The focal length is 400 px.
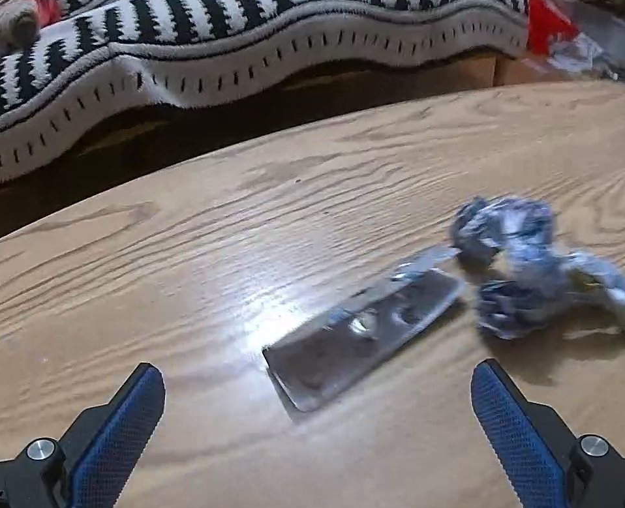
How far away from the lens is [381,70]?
0.780m

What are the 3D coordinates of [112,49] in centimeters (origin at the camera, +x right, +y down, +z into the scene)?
(-33.6, -34.4, 55.2)

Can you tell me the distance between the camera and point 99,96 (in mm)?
577

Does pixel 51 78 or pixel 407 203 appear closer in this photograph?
pixel 407 203

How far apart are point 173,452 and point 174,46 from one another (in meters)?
0.643

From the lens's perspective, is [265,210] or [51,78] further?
[51,78]

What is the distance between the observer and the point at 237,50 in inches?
25.10

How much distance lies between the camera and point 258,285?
222mm

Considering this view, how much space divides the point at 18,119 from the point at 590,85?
0.905m

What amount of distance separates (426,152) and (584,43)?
2.401m

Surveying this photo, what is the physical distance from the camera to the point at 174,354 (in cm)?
19.4

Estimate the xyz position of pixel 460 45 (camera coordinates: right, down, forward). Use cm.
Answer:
(35.0, -49.2, 81.2)

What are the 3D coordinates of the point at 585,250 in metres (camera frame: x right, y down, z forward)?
(0.188, -0.002, 0.231)

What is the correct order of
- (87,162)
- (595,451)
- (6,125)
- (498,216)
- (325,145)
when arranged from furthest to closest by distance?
1. (87,162)
2. (6,125)
3. (325,145)
4. (498,216)
5. (595,451)

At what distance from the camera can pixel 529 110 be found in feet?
1.187

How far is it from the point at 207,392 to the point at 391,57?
0.788 metres

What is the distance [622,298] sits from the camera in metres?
0.169

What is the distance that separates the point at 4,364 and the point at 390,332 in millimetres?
230

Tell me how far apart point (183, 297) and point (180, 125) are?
55.6cm

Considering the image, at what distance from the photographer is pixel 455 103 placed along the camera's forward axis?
36.5cm

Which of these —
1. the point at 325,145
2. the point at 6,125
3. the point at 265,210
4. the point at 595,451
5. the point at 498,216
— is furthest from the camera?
the point at 6,125

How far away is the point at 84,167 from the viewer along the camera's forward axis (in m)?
0.643

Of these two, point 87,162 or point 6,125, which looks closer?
point 6,125
